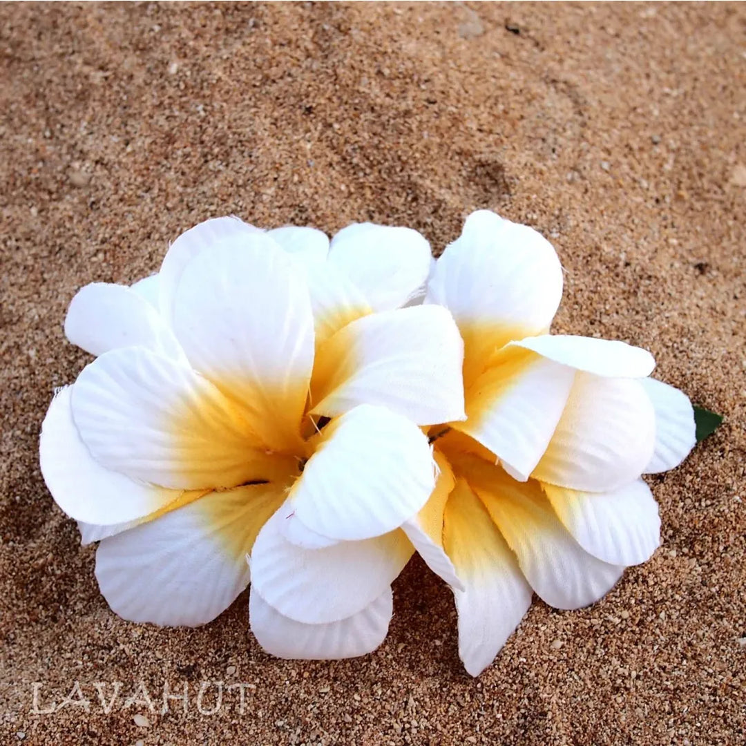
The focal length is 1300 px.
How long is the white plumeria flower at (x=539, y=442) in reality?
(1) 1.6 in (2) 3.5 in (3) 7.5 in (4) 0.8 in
(2) 3.5 in
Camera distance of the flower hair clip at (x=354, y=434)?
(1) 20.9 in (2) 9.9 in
(2) 9.9 in
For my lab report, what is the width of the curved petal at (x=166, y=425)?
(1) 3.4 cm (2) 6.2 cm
(1) 3.4 cm
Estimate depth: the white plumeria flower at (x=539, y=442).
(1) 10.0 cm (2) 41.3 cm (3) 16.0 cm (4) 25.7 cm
(4) 25.7 cm
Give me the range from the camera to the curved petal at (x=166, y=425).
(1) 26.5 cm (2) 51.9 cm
(1) 26.5 cm
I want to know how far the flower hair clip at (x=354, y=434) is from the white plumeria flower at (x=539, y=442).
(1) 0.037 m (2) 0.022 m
(1) 0.037 m
